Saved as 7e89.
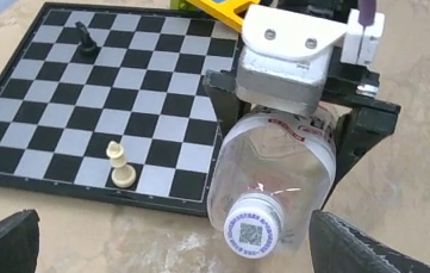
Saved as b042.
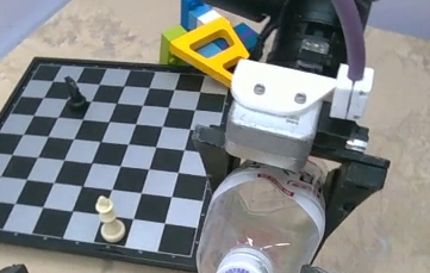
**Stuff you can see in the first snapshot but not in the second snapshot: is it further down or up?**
Down.

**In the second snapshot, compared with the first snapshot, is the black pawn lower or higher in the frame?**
Lower.

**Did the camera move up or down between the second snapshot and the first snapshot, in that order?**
Down.

